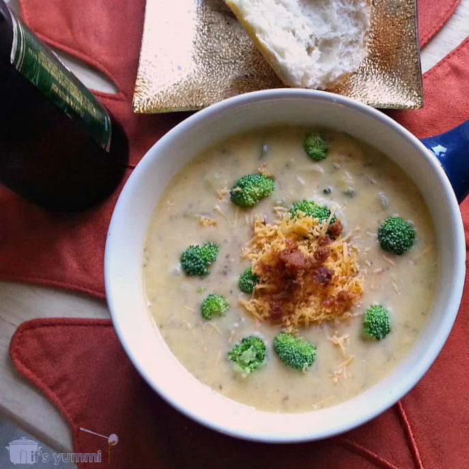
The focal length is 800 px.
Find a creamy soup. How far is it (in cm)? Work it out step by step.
Position in the image: (233, 227)
Edges: (143, 272), (436, 260)
Size in pixels = sqrt((436 - 143)^2 + (272 - 260)^2) = 293 px
Actual size: about 11.3 cm
Distance = focal length * actual size / size in pixels = 800 * 11.3 / 293 = 30.9 cm
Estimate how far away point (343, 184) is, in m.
0.312
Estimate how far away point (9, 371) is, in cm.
33.3
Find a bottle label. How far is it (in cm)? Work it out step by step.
Position in the image: (58, 82)
Edges: (10, 11), (110, 144)
Size in pixels = sqrt((110 - 10)^2 + (144 - 11)^2) = 166 px
Actual size: about 6.2 cm
Distance = focal length * actual size / size in pixels = 800 * 6.2 / 166 = 29.9 cm
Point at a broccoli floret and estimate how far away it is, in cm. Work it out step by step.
Position in the image: (251, 190)
Edges: (231, 198), (273, 181)
Size in pixels = sqrt((273 - 231)^2 + (198 - 181)^2) = 45 px
Actual size: about 1.8 cm
Distance = focal length * actual size / size in pixels = 800 * 1.8 / 45 = 32.0 cm
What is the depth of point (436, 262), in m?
0.301
